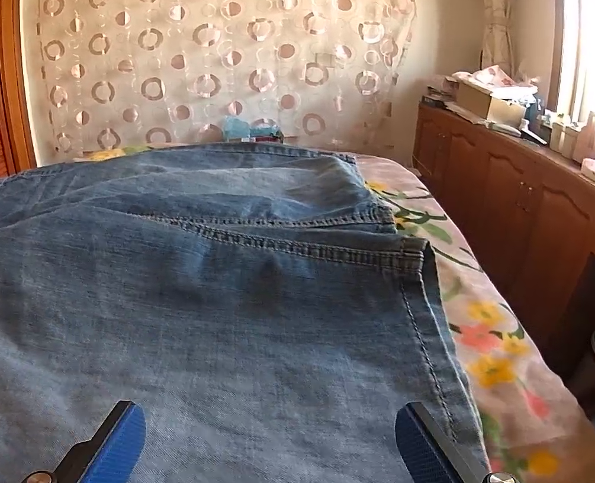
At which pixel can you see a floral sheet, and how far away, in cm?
[492, 344], 51.1 cm
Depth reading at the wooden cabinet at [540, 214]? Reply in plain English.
The camera sees the wooden cabinet at [540, 214] at a depth of 110.9 cm.
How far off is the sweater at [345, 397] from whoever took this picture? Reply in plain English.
I'd need a view that shows the sweater, and this one doesn't.
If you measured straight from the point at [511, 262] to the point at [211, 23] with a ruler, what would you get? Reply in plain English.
The segment joining the point at [511, 262] and the point at [211, 23] has a length of 186.9 cm.
